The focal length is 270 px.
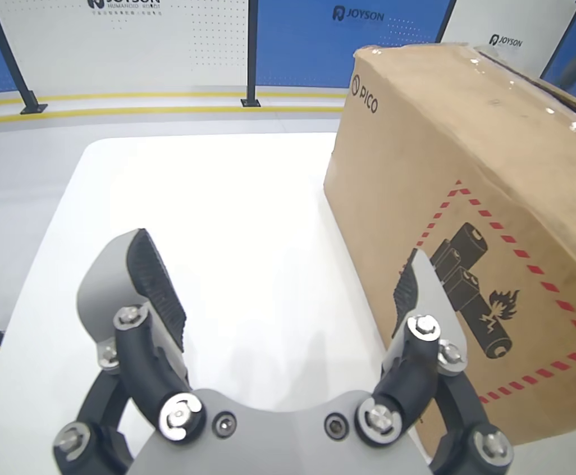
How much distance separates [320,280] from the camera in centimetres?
26.9

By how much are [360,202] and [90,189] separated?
321 millimetres

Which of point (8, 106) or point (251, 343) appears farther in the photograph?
point (8, 106)

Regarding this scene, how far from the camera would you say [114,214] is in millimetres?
296

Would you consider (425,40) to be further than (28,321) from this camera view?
Yes

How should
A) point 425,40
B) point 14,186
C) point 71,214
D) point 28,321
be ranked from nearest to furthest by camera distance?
point 28,321
point 71,214
point 14,186
point 425,40

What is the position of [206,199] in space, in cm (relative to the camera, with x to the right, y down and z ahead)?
(-10.1, -4.9, 33.3)

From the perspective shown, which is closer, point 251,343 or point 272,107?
point 251,343

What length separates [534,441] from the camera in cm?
18.7

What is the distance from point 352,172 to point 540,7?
3.273 meters

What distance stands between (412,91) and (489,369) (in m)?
0.182

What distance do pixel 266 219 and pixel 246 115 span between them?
5.991 ft

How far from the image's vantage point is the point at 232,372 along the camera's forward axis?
201mm

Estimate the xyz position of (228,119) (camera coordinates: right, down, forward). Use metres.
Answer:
(-0.418, -0.832, 1.857)

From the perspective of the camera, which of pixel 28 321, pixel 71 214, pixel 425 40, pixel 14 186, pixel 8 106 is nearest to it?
pixel 28 321

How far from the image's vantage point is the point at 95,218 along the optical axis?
0.287 metres

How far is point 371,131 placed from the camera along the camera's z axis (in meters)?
0.232

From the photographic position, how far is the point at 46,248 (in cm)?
25.1

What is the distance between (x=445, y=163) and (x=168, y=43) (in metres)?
2.101

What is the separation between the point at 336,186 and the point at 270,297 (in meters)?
0.154

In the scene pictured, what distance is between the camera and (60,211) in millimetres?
287

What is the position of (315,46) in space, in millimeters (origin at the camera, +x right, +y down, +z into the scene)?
(200, -1380, 1908)

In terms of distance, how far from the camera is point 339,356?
0.722 ft
